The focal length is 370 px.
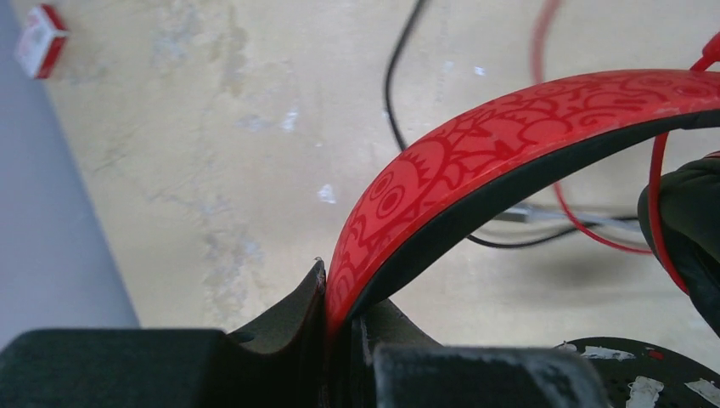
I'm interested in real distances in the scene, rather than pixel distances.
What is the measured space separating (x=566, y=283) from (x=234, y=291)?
12.34 inches

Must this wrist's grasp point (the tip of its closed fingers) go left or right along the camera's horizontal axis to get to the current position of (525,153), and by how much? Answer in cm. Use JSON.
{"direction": "right", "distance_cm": 4.1}

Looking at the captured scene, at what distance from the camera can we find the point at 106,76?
391mm

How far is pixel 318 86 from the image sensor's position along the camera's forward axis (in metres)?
0.292

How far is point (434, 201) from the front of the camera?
80mm

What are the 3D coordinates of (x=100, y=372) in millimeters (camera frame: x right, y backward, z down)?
(-24, -32, 15)

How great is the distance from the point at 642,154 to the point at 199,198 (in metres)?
0.375

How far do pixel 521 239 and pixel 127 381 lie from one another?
26.0cm

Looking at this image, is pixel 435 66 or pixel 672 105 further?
pixel 435 66

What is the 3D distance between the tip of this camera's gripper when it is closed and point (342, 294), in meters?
0.055

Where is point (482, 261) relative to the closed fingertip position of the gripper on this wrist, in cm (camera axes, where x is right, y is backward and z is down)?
(9.5, -12.3, 1.5)

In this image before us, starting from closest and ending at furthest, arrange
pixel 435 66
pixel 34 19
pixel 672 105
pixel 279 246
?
pixel 672 105 < pixel 435 66 < pixel 279 246 < pixel 34 19

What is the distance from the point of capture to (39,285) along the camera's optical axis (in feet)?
1.425

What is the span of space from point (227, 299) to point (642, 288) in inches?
14.59

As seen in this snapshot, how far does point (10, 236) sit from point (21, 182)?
0.066 m

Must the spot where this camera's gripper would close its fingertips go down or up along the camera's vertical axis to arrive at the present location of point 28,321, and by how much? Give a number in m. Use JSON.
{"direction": "down", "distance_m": 0.108}

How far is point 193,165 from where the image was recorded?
1.211ft

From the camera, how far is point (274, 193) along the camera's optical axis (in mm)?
336

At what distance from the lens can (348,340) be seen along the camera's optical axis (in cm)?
9.5

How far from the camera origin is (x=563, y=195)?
0.239 meters

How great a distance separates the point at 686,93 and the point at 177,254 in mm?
447

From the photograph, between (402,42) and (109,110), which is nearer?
(402,42)

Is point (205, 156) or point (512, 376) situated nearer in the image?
point (512, 376)

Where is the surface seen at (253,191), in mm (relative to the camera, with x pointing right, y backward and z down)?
(-106, -345, -15)

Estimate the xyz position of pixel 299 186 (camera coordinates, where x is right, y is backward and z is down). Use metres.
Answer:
(-0.059, -0.323, -0.019)

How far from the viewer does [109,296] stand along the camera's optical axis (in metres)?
0.497

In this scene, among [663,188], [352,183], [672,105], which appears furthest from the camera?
[352,183]
